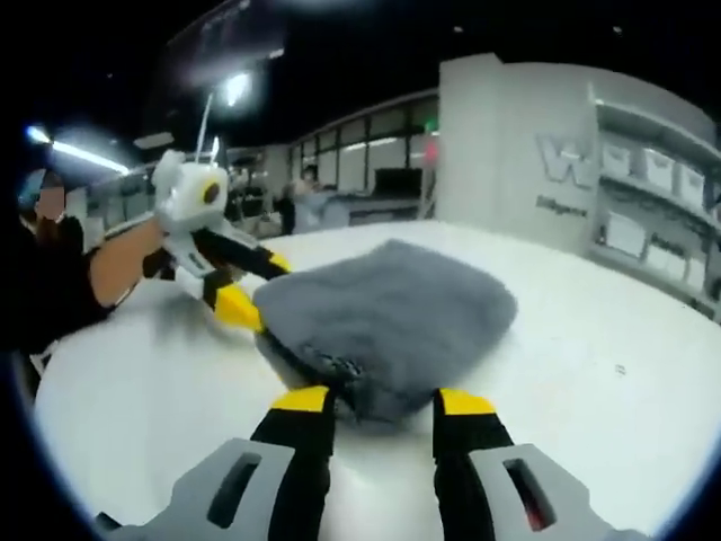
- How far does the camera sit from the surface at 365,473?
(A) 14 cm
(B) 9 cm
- B
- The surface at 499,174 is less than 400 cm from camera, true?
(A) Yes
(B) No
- A
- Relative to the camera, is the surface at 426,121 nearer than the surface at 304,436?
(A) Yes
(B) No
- B
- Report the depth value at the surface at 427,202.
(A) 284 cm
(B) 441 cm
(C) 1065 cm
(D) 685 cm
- A
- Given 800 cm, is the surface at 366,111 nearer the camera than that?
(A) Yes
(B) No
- A
